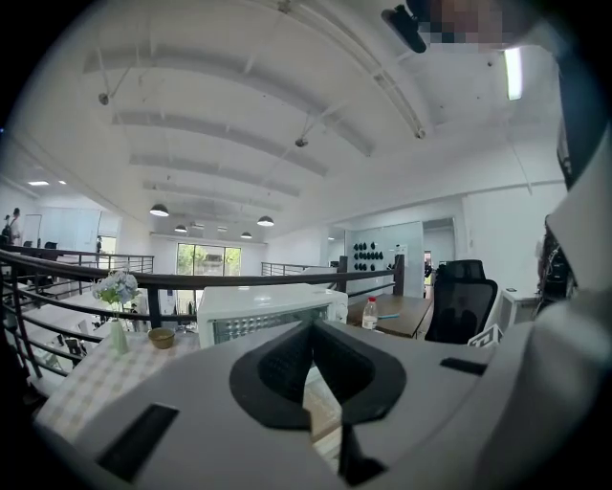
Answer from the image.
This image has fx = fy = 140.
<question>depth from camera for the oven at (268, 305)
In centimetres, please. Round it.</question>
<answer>31 centimetres.</answer>
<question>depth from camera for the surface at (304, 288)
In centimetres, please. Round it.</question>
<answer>53 centimetres.</answer>
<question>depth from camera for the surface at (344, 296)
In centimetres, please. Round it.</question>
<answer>44 centimetres.</answer>
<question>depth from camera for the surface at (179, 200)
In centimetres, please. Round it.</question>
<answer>420 centimetres.</answer>
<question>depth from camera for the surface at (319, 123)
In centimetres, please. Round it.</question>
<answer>214 centimetres.</answer>
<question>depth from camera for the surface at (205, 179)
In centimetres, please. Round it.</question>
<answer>356 centimetres.</answer>
